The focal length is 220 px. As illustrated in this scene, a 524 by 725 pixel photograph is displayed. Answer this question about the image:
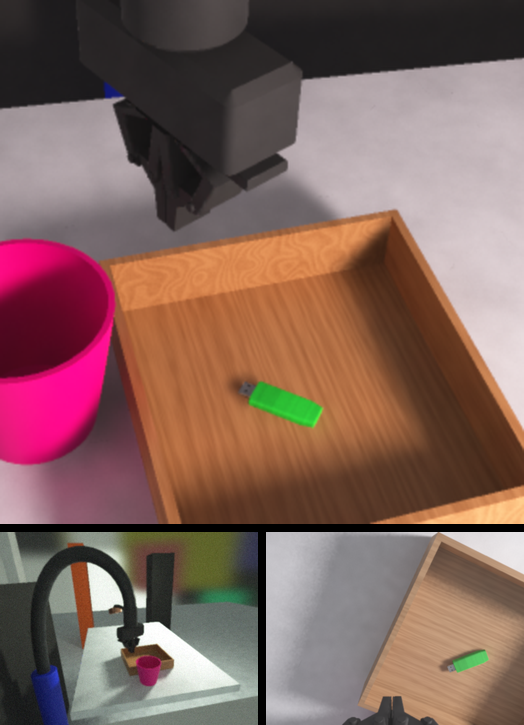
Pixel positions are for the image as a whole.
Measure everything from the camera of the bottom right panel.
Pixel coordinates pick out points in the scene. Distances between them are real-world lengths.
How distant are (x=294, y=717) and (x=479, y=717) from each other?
0.694 ft

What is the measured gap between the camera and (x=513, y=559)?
0.20 m

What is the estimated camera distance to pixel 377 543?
0.20 m

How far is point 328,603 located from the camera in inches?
8.43

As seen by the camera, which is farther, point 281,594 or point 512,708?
point 512,708

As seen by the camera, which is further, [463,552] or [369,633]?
[369,633]

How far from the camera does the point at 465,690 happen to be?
23.5 centimetres

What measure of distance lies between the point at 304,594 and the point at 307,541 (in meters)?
0.05

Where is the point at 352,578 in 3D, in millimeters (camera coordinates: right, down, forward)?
(-39, -47, 206)

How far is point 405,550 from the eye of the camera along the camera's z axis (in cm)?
19.6

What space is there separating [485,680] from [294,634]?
203 mm

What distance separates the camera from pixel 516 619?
209mm

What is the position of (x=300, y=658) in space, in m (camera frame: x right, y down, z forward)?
(-0.099, 0.032, 0.234)

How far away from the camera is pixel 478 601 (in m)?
0.20

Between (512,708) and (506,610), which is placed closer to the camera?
(506,610)

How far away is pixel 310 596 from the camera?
0.21 metres
